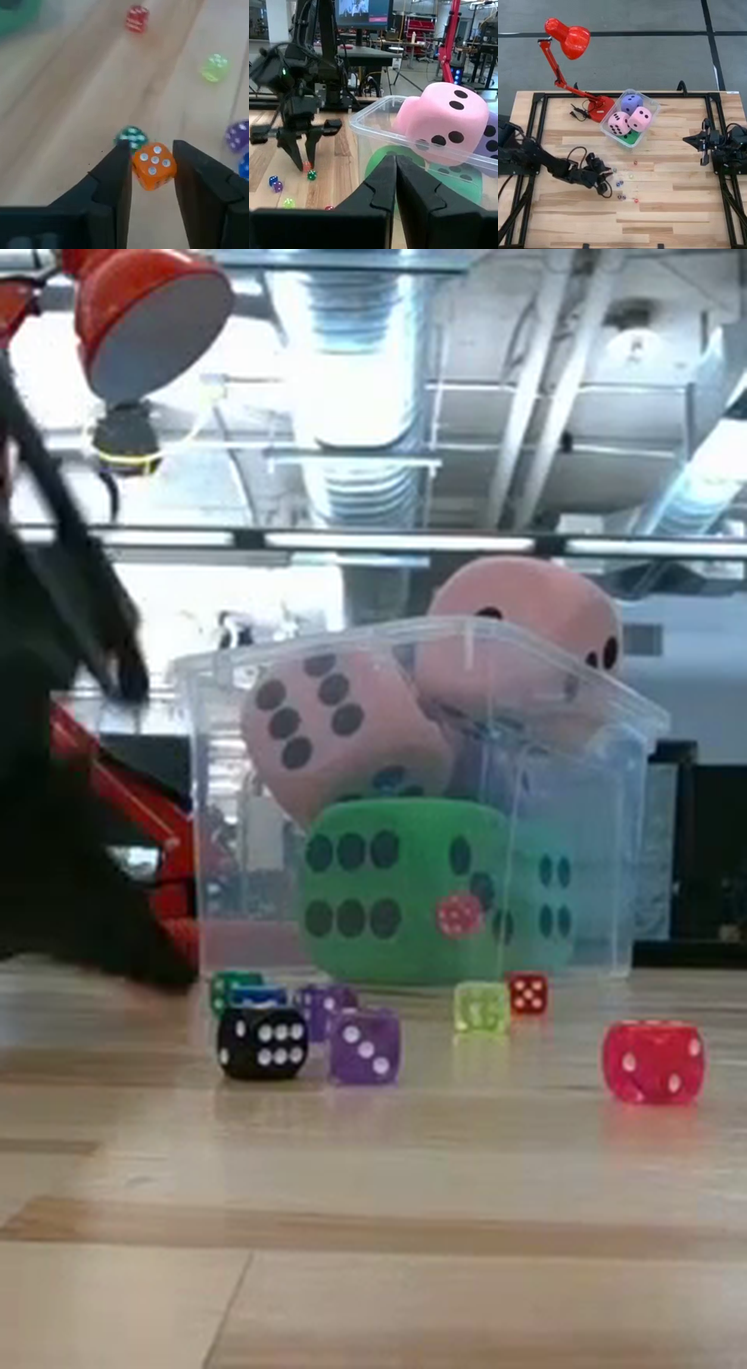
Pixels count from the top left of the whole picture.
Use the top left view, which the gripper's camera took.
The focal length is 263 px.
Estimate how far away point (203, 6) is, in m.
0.220
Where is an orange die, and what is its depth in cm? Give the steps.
Position in the image: (154, 164)
Edge pixels: (143, 145), (164, 183)
Span in the image = √((164 − 143)² + (183 − 145)²) = 43 px
Real span ≈ 1.6 cm
Depth = focal length × real span / span in the image = 263 × 1.6 / 43 = 9.8 cm
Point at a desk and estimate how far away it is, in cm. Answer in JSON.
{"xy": [72, 95], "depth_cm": 15.9}
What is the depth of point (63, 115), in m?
0.151
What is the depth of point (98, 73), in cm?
17.0
